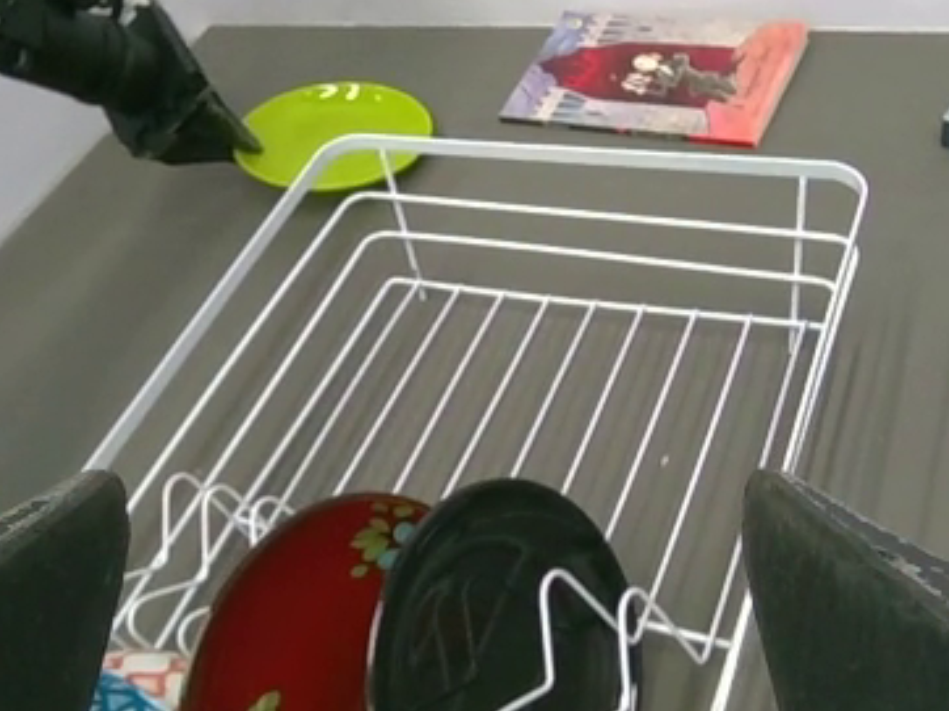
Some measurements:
How distant is the black plate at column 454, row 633 from the gripper fingertips, in m? Just the number.
=> 0.248
